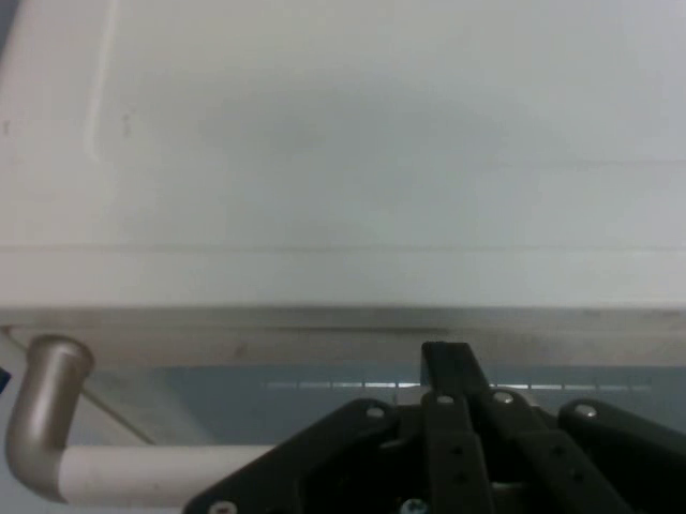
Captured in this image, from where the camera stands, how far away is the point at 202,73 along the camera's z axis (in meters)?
0.265

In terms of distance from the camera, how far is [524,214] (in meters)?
0.234

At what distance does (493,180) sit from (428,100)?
43mm

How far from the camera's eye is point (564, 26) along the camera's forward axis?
271 millimetres

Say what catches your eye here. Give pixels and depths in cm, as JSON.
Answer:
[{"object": "pale handle bar", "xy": [138, 471], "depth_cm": 20.7}]

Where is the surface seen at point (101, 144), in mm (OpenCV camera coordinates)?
(-94, -43, 252)

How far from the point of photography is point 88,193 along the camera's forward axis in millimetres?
242

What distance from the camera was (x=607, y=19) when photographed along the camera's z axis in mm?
271

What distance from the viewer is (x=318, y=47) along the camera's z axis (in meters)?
0.269

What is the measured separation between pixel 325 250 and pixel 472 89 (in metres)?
0.091

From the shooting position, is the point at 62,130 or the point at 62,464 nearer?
the point at 62,464

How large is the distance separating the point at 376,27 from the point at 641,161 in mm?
118

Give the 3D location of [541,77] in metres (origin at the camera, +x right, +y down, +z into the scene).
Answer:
(0.079, -0.071, 0.260)

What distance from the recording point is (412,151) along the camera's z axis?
9.68 inches

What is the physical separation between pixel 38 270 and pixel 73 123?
0.211 ft

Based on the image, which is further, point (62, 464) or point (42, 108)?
point (42, 108)

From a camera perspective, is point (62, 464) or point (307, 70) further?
point (307, 70)

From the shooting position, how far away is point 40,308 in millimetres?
221
